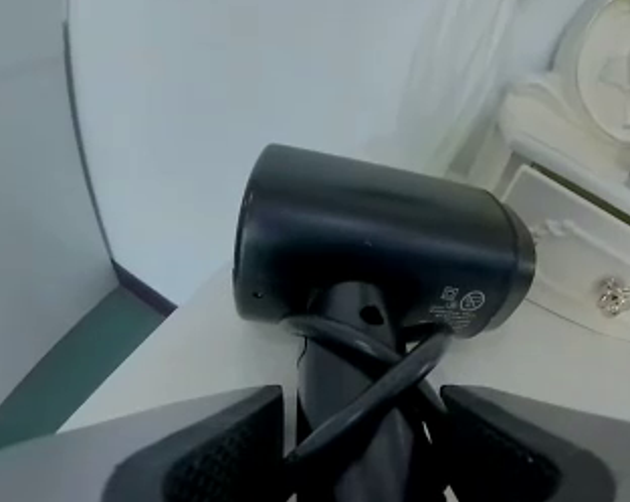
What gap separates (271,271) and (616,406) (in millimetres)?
207

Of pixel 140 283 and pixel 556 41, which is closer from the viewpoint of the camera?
pixel 556 41

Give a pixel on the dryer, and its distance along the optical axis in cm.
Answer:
[380, 257], 11.2 cm

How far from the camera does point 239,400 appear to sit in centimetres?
9.2

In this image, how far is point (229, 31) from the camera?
354 millimetres

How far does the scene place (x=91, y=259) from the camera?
864mm

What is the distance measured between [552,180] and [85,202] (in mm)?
1013

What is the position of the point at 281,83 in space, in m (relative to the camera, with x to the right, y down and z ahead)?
(-0.047, -0.215, 0.364)

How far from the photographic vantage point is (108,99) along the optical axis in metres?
0.542

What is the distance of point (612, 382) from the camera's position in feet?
0.417

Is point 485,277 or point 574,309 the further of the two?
point 574,309

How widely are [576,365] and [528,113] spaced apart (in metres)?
0.209

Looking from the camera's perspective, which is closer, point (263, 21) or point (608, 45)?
point (608, 45)

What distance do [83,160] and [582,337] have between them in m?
1.015

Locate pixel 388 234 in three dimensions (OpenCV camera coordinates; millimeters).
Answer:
(28, -6, 112)

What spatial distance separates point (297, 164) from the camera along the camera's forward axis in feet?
0.393

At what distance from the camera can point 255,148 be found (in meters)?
0.438

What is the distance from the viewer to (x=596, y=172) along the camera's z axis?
131 millimetres
